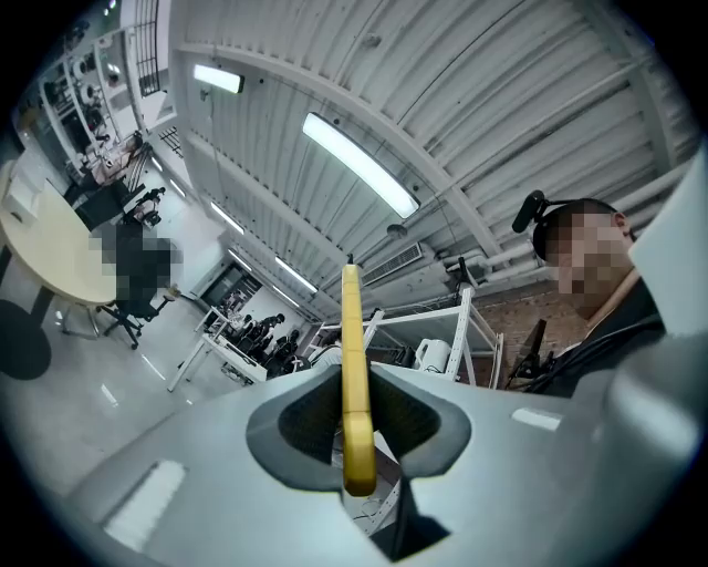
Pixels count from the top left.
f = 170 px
Prompt: Which is farther from the spot the photo was taken from, point (467, 238) or point (254, 261)?
Response: point (254, 261)

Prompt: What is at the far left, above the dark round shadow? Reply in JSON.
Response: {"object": "light wooden table with a rounded edge"}

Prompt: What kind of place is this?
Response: An indoor workshop or lab

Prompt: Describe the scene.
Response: A fisheye view from a gripper shows a yellow, bar-shaped object held between dark gripper pads. A person with a device strapped to their head is on the right, and a table, chairs and other furniture fill the room on the left and in the background. Bright light fixtures hang under a pale corrugated ceiling.

Prompt: Can you tell if the long ceiling light at (360, 164) is more than 0.5 meters away from the camera? Return a boolean.
Response: true

